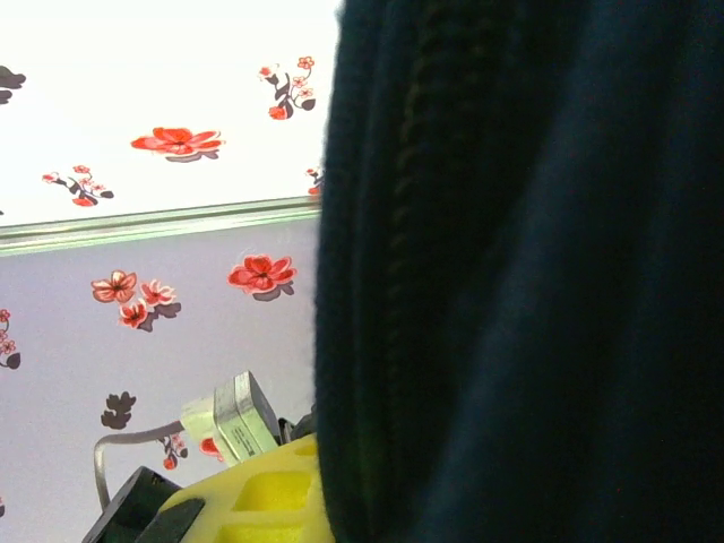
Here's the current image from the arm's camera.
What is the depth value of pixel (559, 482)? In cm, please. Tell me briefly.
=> The distance between the lens and pixel (559, 482) is 5.5 cm.
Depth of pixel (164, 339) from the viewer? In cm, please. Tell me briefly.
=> In camera coordinates, pixel (164, 339) has a depth of 72.6 cm.
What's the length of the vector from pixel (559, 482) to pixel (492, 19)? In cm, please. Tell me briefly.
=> Measured in 3D, the distance from pixel (559, 482) to pixel (492, 19) is 6.0 cm.
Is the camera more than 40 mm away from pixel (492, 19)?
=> Yep.
